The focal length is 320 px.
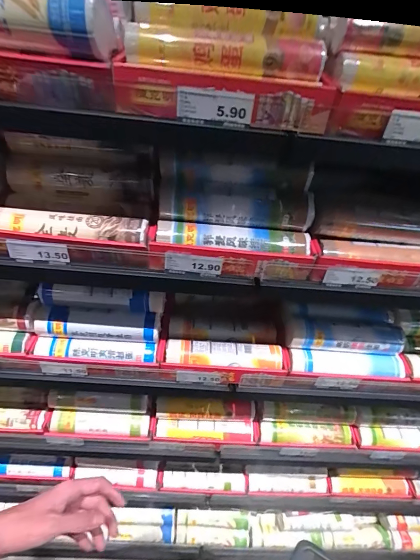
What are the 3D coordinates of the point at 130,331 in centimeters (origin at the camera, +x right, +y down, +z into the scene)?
(-16.0, 10.3, 65.0)

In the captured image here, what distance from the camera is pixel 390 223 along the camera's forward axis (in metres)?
0.536

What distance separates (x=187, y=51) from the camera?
0.376 metres

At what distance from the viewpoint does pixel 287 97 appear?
1.220 feet

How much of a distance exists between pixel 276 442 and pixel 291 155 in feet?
2.315

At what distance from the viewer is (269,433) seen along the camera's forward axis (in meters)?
0.834

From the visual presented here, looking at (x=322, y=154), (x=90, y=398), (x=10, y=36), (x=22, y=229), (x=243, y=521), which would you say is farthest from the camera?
(x=243, y=521)

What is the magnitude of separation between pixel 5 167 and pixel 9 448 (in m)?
0.686

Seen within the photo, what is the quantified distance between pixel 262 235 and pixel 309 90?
0.677 feet

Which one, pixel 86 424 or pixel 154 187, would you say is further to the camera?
pixel 86 424

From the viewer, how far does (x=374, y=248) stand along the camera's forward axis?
0.532 meters

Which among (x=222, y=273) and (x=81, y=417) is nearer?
(x=222, y=273)

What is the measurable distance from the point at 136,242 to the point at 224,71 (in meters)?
0.254

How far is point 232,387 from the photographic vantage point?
682 millimetres

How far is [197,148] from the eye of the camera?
44.6 cm

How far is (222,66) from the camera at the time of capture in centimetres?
38.1

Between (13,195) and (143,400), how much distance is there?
1.786 ft

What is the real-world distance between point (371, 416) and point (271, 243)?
0.612 meters

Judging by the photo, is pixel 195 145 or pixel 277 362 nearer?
pixel 195 145

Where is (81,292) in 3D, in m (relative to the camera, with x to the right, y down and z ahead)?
(-0.254, 0.024, 0.639)

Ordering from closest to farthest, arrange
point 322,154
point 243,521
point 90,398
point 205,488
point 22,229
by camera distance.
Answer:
point 322,154
point 22,229
point 90,398
point 205,488
point 243,521

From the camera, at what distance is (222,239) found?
49.8cm

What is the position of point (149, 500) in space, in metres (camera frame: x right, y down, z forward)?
(-0.185, 0.676, 0.989)
